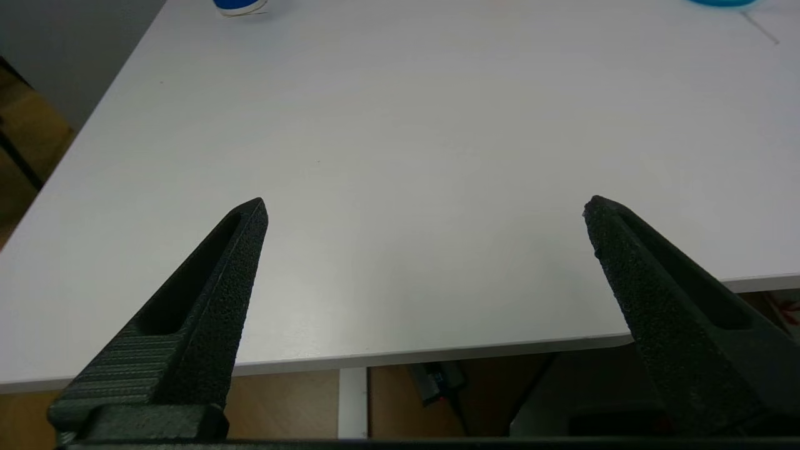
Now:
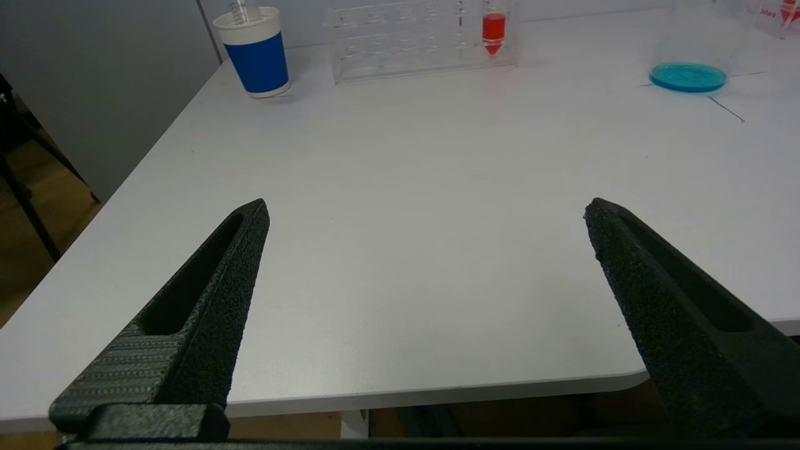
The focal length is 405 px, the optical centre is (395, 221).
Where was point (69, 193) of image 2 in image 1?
[42, 118]
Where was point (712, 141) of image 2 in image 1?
[739, 69]
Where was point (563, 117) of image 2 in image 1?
[574, 39]
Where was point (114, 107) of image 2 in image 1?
[70, 23]
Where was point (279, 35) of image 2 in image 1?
out of view
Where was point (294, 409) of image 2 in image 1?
[288, 369]
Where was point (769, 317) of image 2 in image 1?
[778, 272]
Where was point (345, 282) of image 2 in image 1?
[336, 235]
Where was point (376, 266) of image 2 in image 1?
[368, 217]
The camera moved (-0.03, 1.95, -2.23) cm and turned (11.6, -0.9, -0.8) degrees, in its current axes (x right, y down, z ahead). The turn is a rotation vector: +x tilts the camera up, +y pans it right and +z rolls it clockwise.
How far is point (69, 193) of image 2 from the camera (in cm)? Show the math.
Same point in image 1: (42, 118)
Lens distortion: small
With the camera's turn undone = (42, 118) rotated by (-11.6, 0.9, 0.8) degrees = (64, 198)
Shift in x = 64 - 69 = -5 px, too small to triangulate
Estimated depth ≈ 185.2 cm
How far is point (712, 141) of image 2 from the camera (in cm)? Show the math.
Same point in image 1: (739, 69)
Lens distortion: small
With the camera's turn undone = (739, 69) rotated by (-11.6, 0.9, 0.8) degrees = (733, 160)
Shift in x = 733 - 712 = 21 px
Pixels from centre = 733 - 395 = 338 px
Depth = (focal length · move right - pixels from centre · move ahead) / shift = (405 · (-0.03) - 338 · (-2.23)) / 21 = (-12.15 - (-753.74)) / 21 = 741.59 / 21 = 35.3 cm
